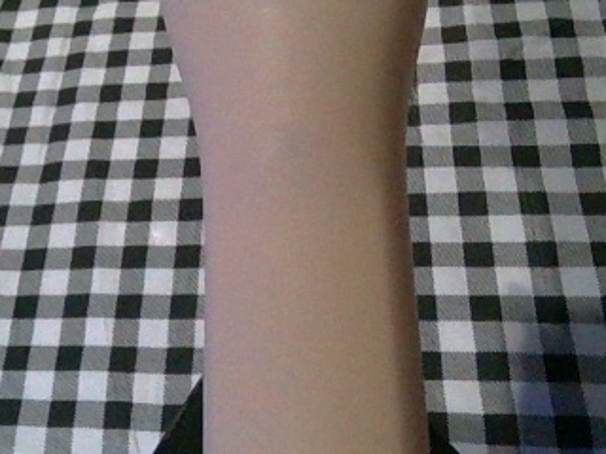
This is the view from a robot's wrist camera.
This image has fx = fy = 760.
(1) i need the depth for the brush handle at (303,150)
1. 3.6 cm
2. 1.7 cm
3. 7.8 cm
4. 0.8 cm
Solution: 3.
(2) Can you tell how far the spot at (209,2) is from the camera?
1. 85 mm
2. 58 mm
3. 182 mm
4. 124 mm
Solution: 1.
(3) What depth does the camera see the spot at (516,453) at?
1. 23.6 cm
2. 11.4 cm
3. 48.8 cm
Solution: 1.
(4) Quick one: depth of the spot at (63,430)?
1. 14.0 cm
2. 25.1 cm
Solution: 2.
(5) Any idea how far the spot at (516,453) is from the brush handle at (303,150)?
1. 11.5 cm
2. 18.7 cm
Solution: 2.
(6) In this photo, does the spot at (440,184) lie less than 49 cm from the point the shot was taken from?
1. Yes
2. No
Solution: 1.
